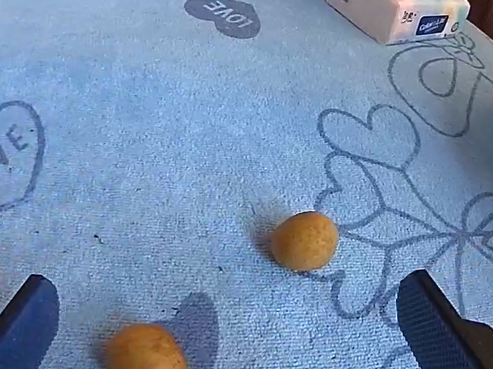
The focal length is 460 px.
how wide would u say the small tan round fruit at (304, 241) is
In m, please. approximately 0.028 metres
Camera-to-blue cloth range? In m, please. approximately 0.235 metres
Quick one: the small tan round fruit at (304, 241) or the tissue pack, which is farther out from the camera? the tissue pack
